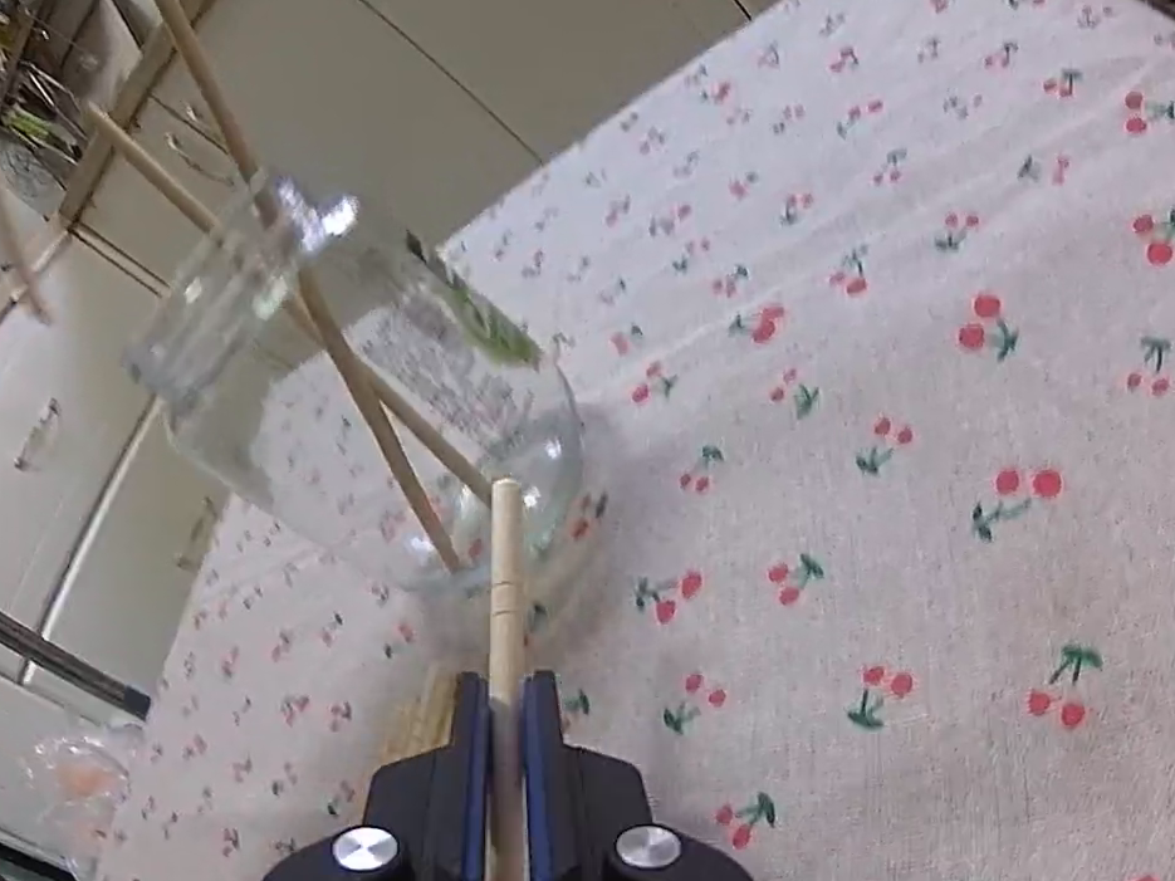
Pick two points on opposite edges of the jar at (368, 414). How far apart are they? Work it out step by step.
Real span ≈ 8.0 cm
Opposite edges: (291, 530), (459, 278)
Span in pixels = √((459 − 291)² + (530 − 278)²) = 303 px
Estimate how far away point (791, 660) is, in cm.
13.7
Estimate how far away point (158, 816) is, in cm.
30.3
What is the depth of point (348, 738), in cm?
23.3
